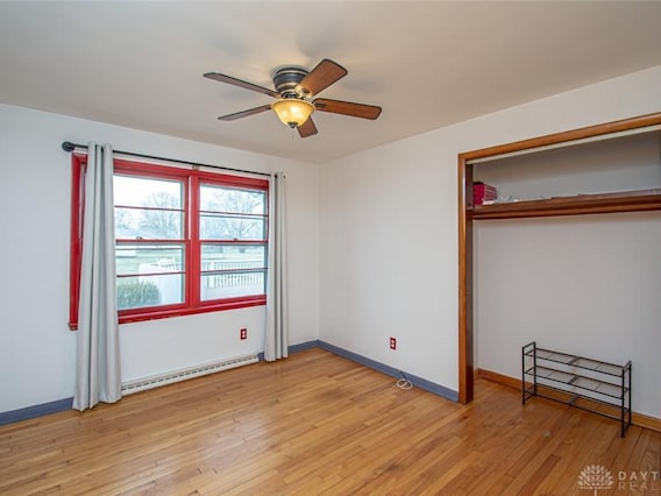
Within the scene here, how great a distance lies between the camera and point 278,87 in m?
2.10

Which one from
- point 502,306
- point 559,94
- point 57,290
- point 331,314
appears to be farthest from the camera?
point 331,314

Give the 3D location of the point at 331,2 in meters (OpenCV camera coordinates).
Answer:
(0.00, -1.12, 1.53)

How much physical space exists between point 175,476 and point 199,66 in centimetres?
255

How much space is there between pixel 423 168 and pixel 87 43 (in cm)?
273

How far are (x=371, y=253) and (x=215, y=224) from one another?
6.05 feet

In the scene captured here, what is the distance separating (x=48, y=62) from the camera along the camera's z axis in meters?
2.07

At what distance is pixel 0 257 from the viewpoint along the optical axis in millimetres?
2717

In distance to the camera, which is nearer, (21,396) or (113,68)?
(113,68)

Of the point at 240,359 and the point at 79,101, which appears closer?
the point at 79,101

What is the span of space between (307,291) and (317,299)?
7.9 inches

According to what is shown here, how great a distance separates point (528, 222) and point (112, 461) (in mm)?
3912

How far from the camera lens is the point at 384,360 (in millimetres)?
3784

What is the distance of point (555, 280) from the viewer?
3090 mm

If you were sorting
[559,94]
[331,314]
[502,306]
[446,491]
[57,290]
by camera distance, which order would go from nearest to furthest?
[446,491]
[559,94]
[57,290]
[502,306]
[331,314]

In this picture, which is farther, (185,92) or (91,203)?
(91,203)

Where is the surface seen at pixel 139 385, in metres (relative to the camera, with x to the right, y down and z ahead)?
(-1.86, 1.35, 3.30)

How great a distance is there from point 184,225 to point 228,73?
194 cm

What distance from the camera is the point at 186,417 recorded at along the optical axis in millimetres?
2827

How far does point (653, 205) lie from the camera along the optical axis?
2.38 m

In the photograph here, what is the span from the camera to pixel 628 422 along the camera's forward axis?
8.50 ft

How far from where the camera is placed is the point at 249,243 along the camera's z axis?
418 cm

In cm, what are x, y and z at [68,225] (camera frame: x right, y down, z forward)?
(-230, -20, 298)
